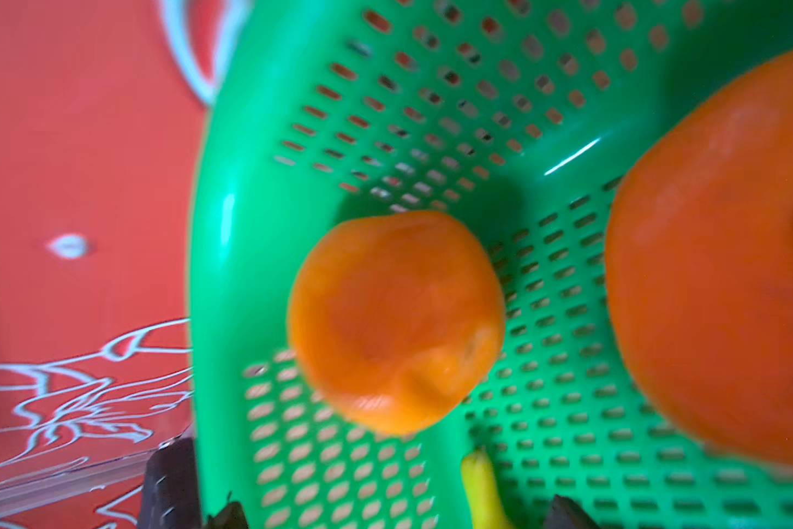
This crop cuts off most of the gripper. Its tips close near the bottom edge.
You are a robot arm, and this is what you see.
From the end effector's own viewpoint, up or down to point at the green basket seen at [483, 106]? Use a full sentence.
In my own camera frame, to point at the green basket I have to go up.
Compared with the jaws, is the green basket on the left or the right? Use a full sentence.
With respect to the fingers, the green basket is located on the right.
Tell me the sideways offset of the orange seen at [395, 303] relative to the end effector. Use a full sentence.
To be in line with the orange seen at [395, 303], the fingertips should slide 0.3 centimeters to the left.
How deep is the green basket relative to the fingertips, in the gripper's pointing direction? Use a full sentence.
Ignoring sideways offset, the green basket is ahead of the fingertips along the gripper's axis by 6.2 centimeters.
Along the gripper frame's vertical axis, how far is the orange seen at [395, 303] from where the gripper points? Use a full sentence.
Aligning the fingers with the orange seen at [395, 303], as seen in the wrist camera, takes a vertical move of 4.1 centimeters up.
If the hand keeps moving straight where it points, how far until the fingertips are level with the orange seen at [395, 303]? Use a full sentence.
The axial distance from the jaws to the orange seen at [395, 303] is 3.7 centimeters.
